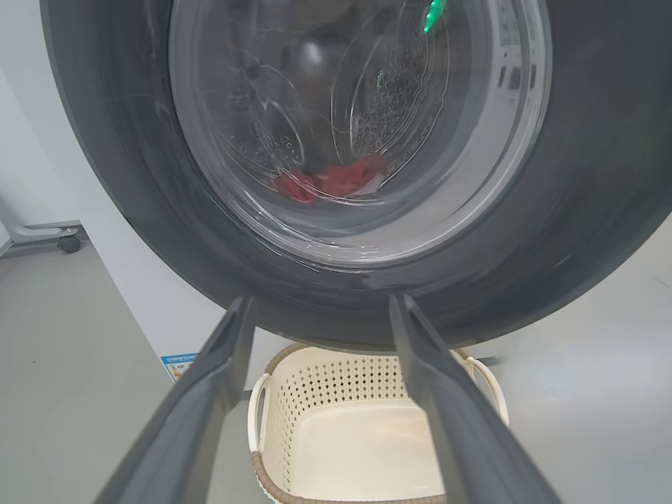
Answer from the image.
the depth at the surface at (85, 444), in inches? Looking through the camera, the surface at (85, 444) is about 16.8 in away.
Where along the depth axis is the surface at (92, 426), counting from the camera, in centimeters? Relative to the camera, the surface at (92, 426) sits at a depth of 44.7 cm.
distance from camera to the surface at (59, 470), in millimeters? The surface at (59, 470) appears at a camera distance of 396 mm.
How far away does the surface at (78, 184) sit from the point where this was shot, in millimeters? The surface at (78, 184) appears at a camera distance of 297 mm.
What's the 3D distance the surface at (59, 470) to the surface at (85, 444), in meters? The straight-line distance between the surface at (59, 470) and the surface at (85, 444) is 0.039 m.
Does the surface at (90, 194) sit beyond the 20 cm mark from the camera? yes
